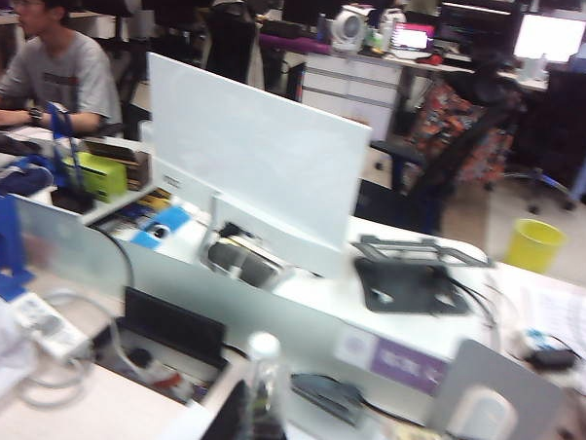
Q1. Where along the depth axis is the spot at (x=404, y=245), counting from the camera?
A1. 42 inches

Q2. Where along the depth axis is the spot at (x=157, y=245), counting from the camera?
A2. 42 inches

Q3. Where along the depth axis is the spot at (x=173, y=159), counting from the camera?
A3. 40 inches

